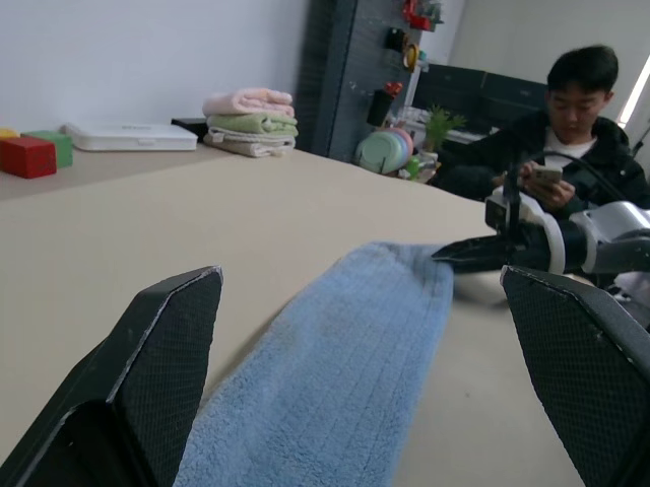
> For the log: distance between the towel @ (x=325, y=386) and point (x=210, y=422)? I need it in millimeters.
66 mm.
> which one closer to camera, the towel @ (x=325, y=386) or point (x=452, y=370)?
The towel @ (x=325, y=386).
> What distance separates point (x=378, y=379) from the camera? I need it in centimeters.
24.4 cm.
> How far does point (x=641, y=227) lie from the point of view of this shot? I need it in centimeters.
35.0 cm.
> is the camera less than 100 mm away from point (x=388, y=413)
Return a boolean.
False
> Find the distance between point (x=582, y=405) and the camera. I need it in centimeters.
6.9 cm.
